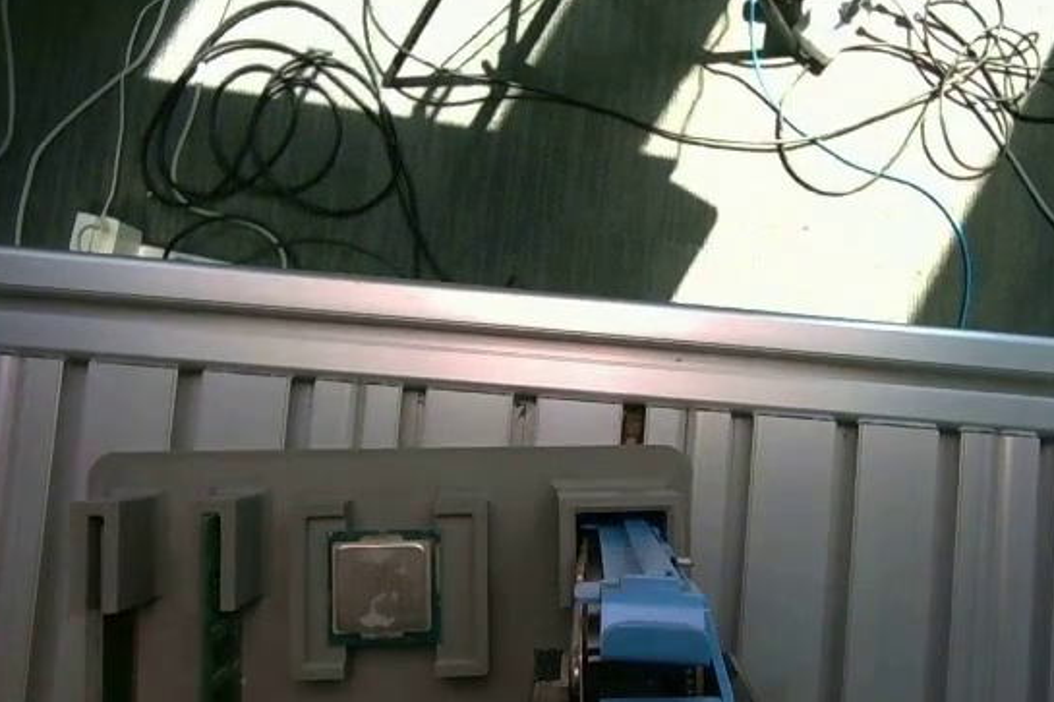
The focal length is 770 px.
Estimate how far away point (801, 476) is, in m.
0.283
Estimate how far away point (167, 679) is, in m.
0.252
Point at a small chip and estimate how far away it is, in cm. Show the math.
Location: (383, 575)
Edges: (383, 534), (383, 639)
Apparent size = 639 - 534 = 105 px
Real size ≈ 3.4 cm
Depth = focal length × real size / apparent size = 770 × 3.4 / 105 = 24.9 cm
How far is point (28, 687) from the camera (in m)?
0.261
